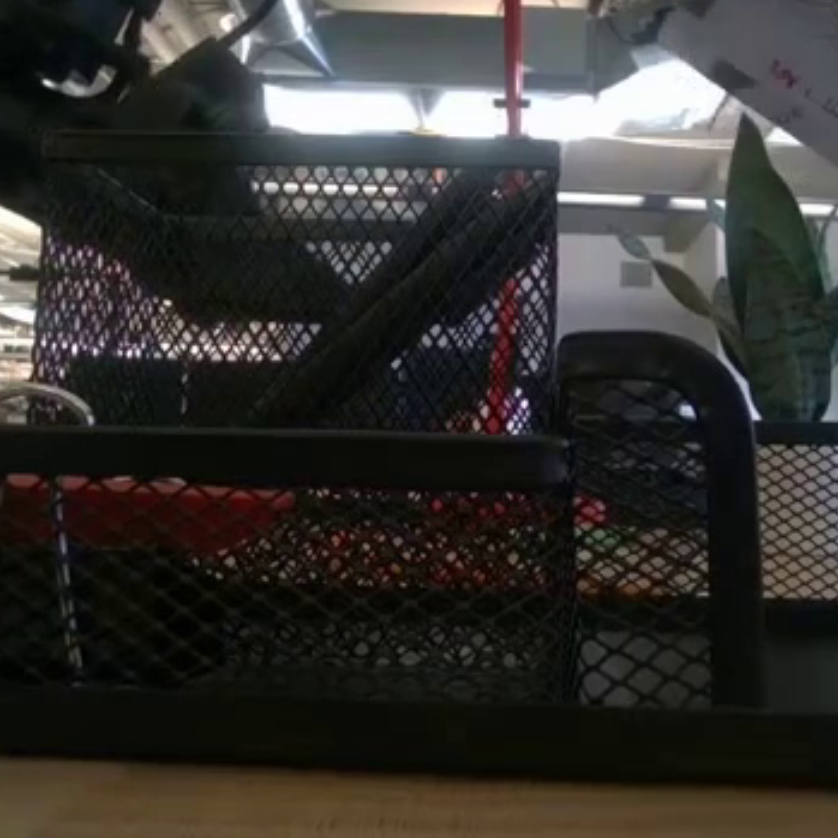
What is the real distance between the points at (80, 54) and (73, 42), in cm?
0.6
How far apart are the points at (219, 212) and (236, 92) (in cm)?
6.4
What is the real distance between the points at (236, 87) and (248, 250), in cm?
7.8
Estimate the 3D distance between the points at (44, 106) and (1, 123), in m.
0.019
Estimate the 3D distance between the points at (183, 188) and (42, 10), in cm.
10.5
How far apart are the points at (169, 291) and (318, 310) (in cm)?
9.4
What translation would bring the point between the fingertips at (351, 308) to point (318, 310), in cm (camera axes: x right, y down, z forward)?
-1.8, 0.0, 0.6
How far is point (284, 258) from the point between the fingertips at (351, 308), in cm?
4.1
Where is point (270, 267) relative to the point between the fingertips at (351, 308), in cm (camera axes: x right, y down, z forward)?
-3.1, -1.5, -2.7
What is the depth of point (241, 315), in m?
0.385
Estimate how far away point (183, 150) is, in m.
0.328
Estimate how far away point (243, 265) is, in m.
0.345
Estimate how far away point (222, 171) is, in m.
0.329
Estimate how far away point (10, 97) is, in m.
0.337
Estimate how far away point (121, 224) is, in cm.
28.1
